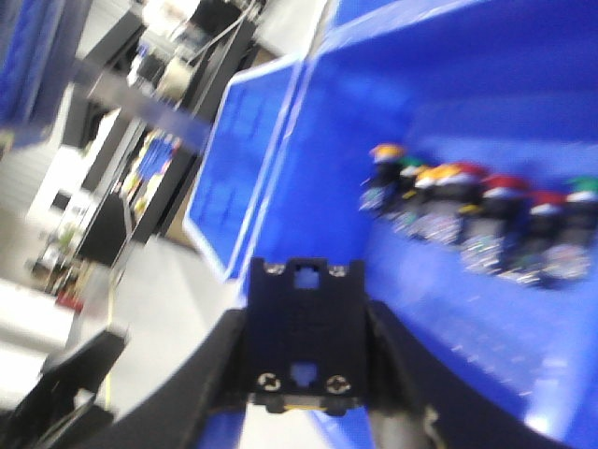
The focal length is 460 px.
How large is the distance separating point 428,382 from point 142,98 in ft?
3.28

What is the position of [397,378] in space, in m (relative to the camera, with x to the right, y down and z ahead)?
(0.018, 0.029, 0.081)

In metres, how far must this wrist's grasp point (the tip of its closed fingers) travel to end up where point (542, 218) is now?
0.32

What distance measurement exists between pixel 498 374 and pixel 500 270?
0.10 meters

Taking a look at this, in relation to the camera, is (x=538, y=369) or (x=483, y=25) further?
(x=538, y=369)

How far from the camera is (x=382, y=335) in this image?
9.4cm

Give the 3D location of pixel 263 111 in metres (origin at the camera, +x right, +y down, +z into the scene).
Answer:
(-0.073, -0.223, 1.007)

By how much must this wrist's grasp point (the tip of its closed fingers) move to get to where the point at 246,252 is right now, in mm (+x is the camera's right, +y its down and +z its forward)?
(-71, 20, 510)

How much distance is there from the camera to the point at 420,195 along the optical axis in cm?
51.7

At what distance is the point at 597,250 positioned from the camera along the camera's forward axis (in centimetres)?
32.9

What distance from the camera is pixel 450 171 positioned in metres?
0.48

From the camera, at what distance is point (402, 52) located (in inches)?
17.74

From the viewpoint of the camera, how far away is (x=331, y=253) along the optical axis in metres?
0.61

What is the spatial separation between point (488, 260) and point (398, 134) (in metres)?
0.28

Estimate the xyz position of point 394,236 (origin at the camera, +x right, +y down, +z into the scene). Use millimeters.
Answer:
(124, 28, 581)

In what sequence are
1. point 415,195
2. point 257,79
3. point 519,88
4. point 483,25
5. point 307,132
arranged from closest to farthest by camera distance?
point 483,25 → point 519,88 → point 415,195 → point 307,132 → point 257,79

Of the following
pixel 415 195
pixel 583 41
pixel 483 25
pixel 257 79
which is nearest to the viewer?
pixel 583 41

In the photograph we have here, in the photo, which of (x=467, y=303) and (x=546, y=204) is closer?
(x=546, y=204)

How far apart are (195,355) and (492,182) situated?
1.169 ft

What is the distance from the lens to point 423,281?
51.5cm

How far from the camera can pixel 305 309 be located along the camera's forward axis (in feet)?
0.36

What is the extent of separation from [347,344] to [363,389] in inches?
0.80

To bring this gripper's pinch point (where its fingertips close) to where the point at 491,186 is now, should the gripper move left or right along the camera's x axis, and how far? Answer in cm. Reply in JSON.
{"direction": "right", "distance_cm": 16.2}

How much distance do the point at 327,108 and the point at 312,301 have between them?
486 mm

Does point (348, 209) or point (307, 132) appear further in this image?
point (348, 209)

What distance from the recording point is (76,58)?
0.92 m

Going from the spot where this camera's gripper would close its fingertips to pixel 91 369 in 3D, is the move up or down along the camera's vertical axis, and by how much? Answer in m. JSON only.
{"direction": "down", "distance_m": 0.094}
